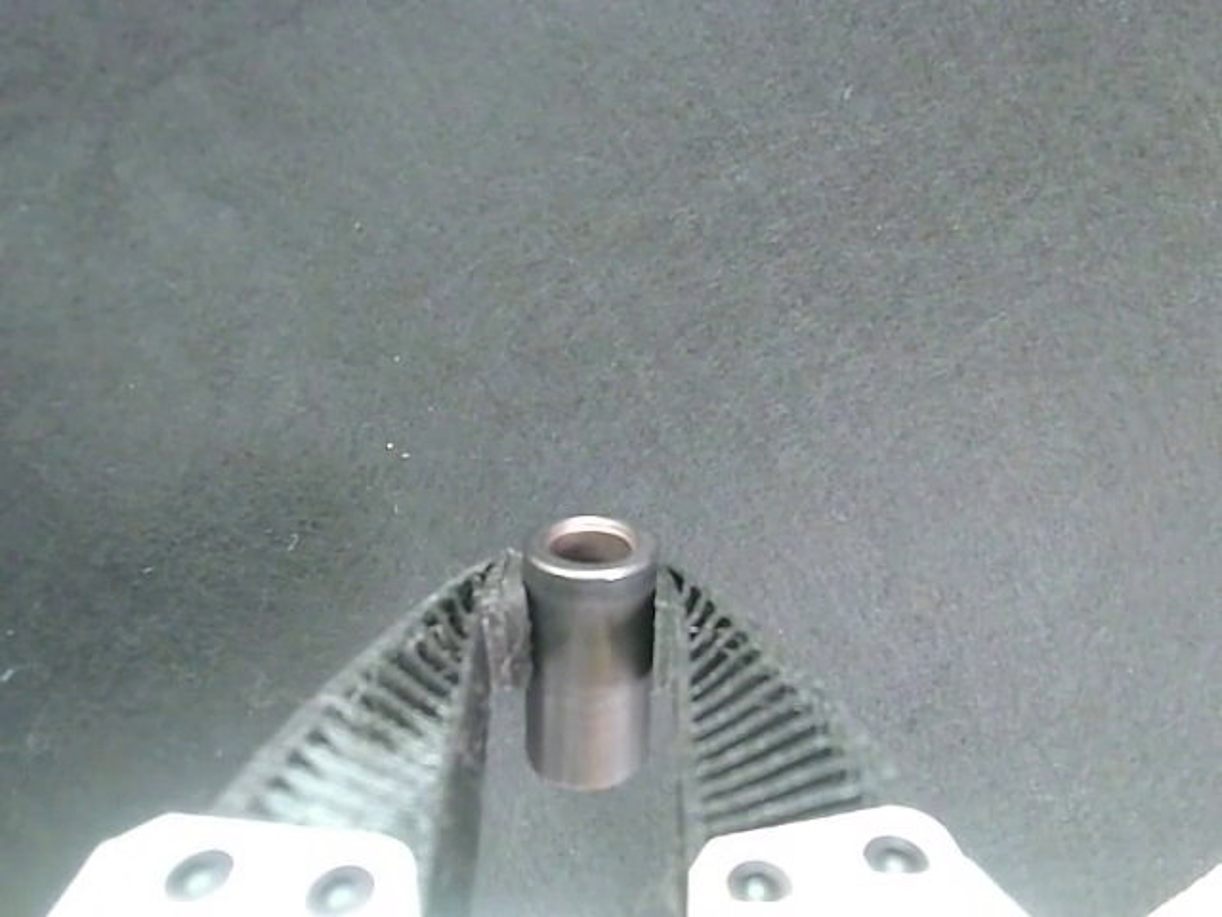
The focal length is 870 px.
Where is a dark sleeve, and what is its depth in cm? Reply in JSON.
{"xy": [590, 648], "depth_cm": 12.1}
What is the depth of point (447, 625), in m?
0.111
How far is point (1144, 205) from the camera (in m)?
0.233
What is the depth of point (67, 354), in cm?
19.4
